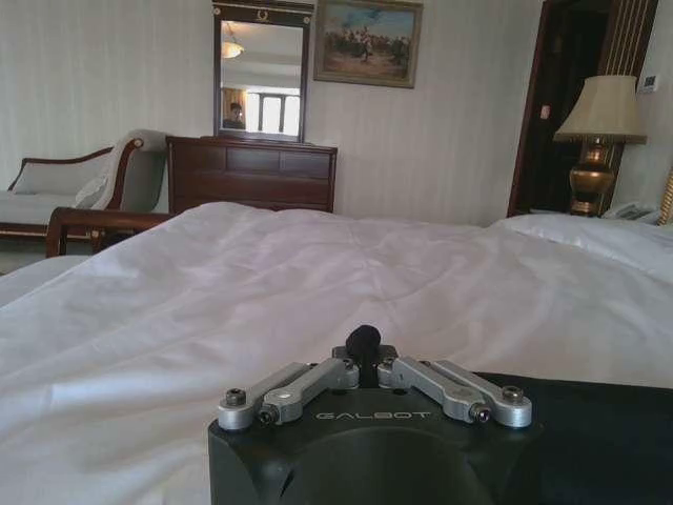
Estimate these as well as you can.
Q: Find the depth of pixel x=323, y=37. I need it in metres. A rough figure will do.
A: roughly 3.1 m
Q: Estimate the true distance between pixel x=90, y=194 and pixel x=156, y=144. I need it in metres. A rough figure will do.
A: roughly 0.5 m
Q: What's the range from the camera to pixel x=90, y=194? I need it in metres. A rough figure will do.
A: roughly 2.7 m
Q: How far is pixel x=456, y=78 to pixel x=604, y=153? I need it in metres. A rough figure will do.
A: roughly 1.5 m
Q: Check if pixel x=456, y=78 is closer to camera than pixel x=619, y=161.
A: no
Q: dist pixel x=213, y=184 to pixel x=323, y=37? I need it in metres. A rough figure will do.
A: roughly 1.4 m
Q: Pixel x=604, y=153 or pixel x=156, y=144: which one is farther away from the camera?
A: pixel x=156, y=144
